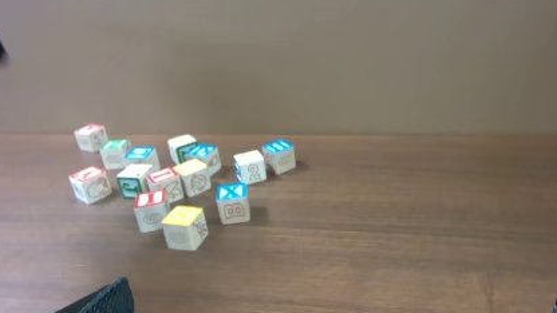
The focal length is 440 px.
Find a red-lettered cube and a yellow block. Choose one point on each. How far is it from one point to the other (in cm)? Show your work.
Red-lettered cube: pixel (151, 209), depth ≈ 43.3 cm
Yellow block: pixel (184, 214), depth ≈ 41.0 cm
Difference across the image ≈ 4.1 cm
Depth difference = 43.3 - 41.0 = 2.3 cm
Total distance = √(difference across the image² + depth difference²) = √(4.1² + 2.3²) = 4.7 cm
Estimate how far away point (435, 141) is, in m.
0.591
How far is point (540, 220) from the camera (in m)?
0.419
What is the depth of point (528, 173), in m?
0.503
